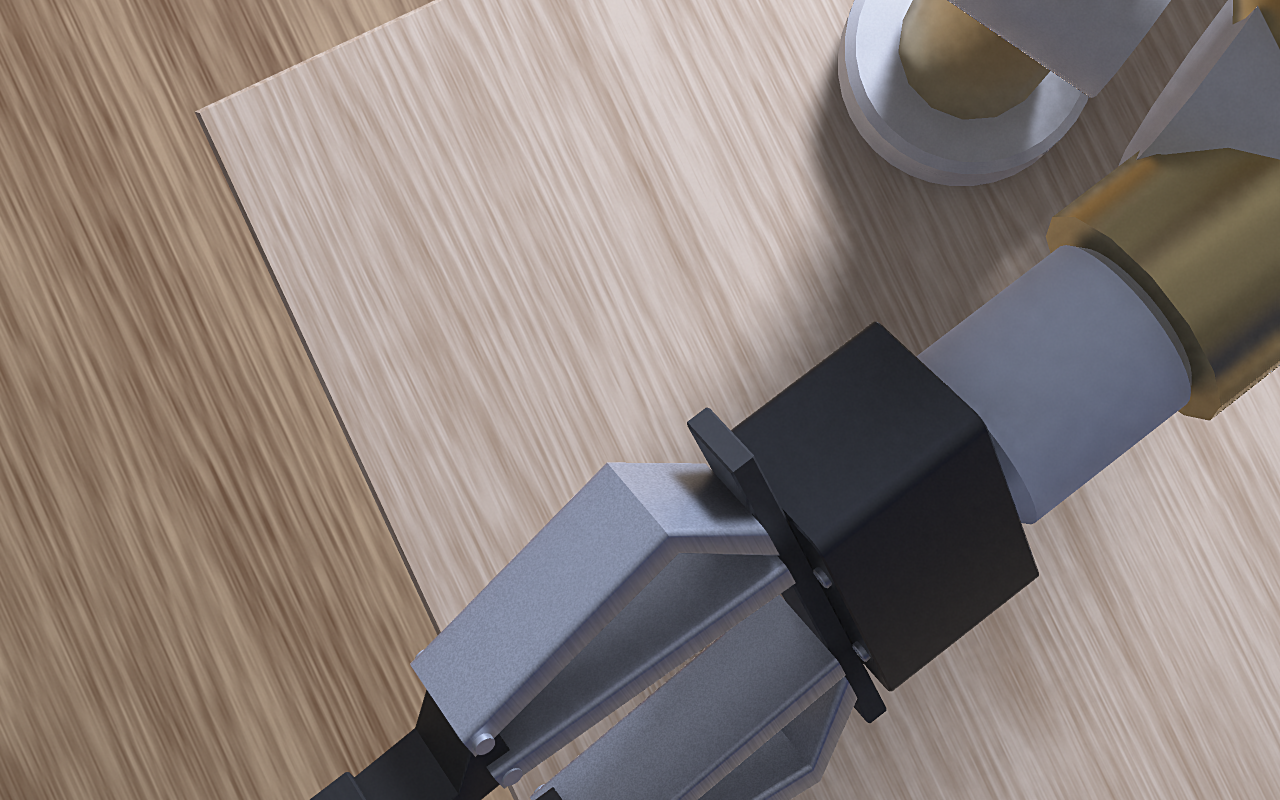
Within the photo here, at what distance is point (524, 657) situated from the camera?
16.04 inches

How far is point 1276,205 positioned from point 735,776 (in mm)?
182

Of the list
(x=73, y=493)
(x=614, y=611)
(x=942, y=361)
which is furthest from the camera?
(x=73, y=493)

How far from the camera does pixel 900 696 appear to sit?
2.677 ft

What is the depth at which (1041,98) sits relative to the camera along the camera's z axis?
0.798 metres

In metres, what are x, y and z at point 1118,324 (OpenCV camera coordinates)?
(0.105, -0.017, 0.443)

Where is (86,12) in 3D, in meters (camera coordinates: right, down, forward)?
(-0.490, -0.343, 1.793)

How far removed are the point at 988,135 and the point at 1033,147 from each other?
1.8 cm

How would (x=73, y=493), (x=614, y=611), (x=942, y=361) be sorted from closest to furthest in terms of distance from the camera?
(x=614, y=611) < (x=942, y=361) < (x=73, y=493)

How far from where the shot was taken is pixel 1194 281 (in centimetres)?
43.9

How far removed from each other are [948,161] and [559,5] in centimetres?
17.4

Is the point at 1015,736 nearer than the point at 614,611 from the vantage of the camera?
No

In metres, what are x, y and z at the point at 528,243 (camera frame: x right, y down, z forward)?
(-0.046, -0.064, 0.829)

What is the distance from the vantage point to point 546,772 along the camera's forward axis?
0.813 metres

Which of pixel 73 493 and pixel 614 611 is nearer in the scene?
pixel 614 611

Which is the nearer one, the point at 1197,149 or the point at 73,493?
the point at 1197,149

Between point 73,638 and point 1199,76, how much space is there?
1464mm

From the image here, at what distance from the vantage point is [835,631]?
0.462 meters

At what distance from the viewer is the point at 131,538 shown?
1760 mm

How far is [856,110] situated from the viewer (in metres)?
0.811

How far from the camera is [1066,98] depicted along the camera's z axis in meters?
0.798

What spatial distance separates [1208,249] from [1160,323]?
0.019 metres

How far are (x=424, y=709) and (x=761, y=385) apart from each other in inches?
16.28
